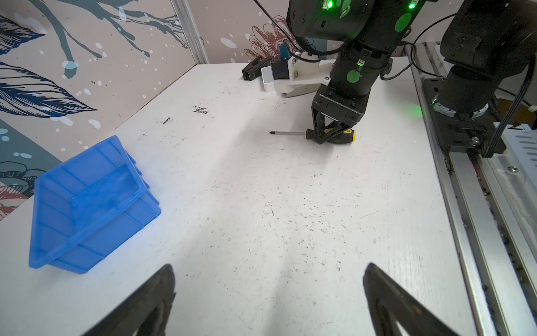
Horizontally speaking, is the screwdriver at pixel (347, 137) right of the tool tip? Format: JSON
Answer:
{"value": true}
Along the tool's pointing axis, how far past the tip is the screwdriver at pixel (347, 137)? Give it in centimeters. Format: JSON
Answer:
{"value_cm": 23.8}
